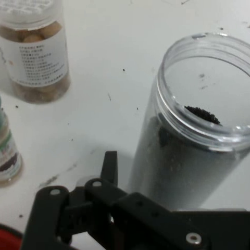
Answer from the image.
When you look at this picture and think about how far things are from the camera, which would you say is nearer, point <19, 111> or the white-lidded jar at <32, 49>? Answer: The white-lidded jar at <32, 49> is closest.
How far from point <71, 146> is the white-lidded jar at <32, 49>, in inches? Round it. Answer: Estimated: 4 in.
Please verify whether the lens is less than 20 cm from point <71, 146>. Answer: no
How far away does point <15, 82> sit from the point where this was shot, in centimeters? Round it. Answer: About 32 cm.
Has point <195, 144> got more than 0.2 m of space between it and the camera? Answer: no
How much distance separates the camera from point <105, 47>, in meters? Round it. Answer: I'd estimate 0.40 m.
